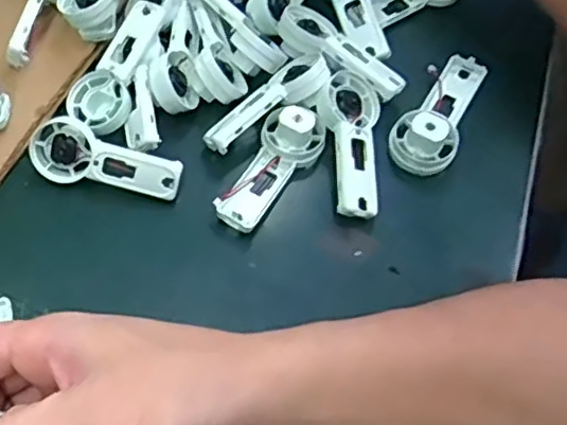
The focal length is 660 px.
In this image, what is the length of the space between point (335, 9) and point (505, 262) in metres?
0.202

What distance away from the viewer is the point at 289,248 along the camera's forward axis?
0.408 m

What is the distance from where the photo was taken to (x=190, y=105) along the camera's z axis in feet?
1.408

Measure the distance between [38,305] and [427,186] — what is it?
24.7cm

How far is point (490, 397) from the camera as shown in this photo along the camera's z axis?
313 millimetres

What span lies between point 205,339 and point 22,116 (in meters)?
0.232

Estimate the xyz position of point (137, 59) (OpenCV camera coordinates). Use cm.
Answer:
(-9.7, -10.0, 41.7)

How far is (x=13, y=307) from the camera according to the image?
1.206 ft

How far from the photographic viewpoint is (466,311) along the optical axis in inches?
12.72

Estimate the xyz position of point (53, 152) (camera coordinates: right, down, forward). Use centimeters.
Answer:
(-14.4, -3.8, 39.4)

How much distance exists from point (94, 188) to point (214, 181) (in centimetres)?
7.6

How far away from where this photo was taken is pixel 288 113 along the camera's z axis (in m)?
0.418

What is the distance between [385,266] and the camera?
40.3cm

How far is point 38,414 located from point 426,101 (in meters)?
0.336

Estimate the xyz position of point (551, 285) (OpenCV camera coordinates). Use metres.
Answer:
(0.127, 0.034, 0.352)

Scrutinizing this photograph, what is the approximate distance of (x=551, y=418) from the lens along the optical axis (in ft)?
1.072

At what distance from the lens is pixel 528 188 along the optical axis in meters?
0.450
